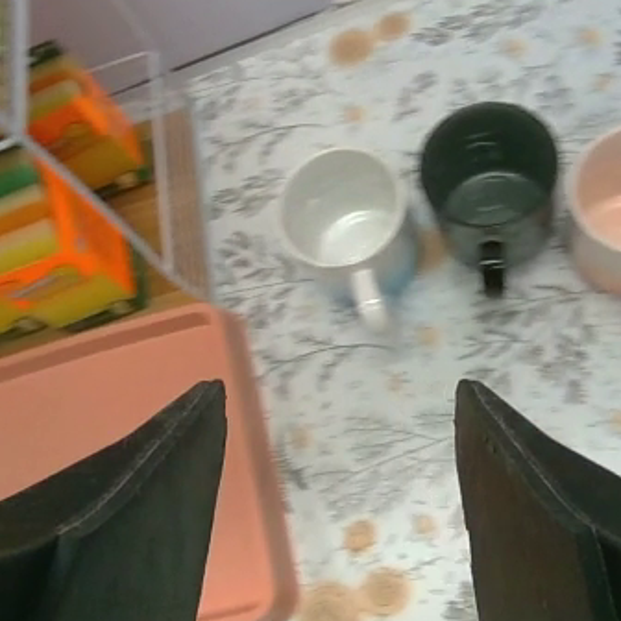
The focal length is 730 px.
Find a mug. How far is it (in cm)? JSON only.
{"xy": [346, 222], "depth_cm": 53.1}
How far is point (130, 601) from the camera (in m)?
0.087
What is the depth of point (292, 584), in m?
0.481
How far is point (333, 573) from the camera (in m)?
0.486
